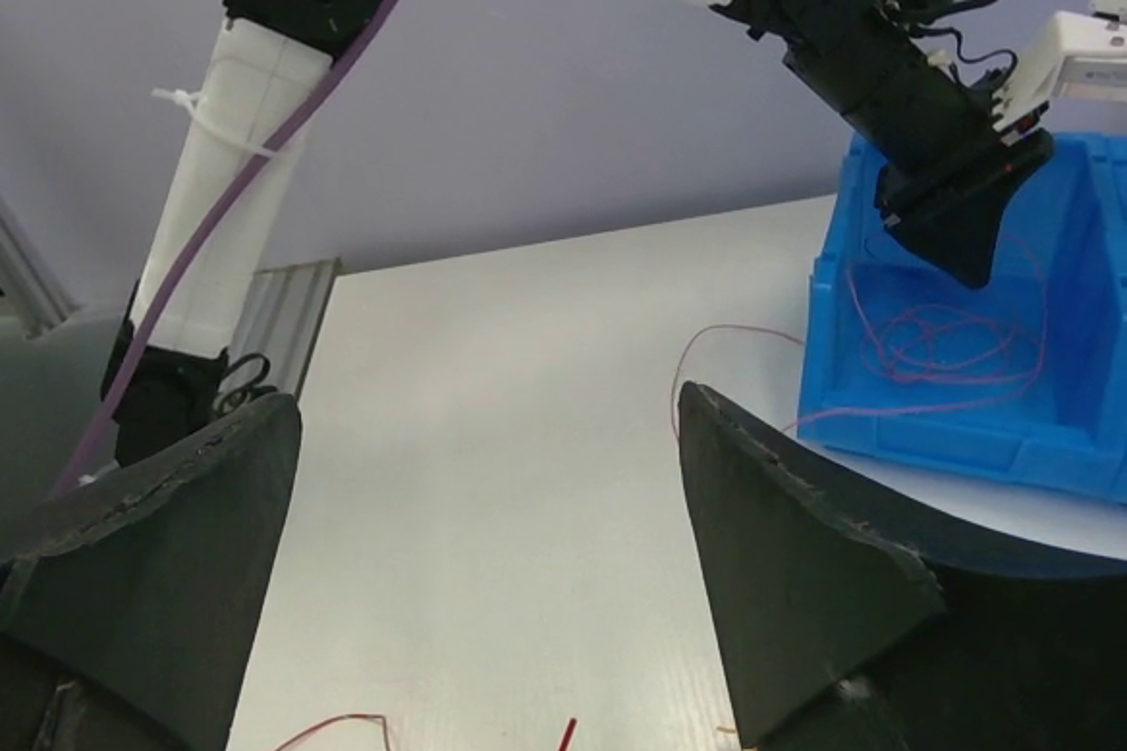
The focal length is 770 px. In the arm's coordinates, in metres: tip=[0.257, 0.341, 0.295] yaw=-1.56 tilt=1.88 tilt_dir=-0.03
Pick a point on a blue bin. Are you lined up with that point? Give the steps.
Blue bin: at (1052, 431)
Spot straight below the gripper: below the picture
Offset right in the picture ≈ 0.252 m
Offset up in the picture ≈ 0.173 m
Picture right, in the arm's axes = (cos(yaw), sin(yaw)) = (cos(-1.56), sin(-1.56)) = (0.011, -1.000)
Picture up, in the arm's axes = (-sin(yaw), cos(yaw)) = (1.000, 0.011)
Move = offset right × picture right + offset up × picture up = 0.252 × (0.011, -1.000) + 0.173 × (1.000, 0.011) = (0.176, -0.250) m
Target = tip + move = (0.257, 0.341) + (0.176, -0.250) = (0.433, 0.091) m
Length of the move = √(0.176² + (-0.250)²) = 0.306 m
Lined up (within 0.02 m)? 0.306 ≥ 0.02, so no
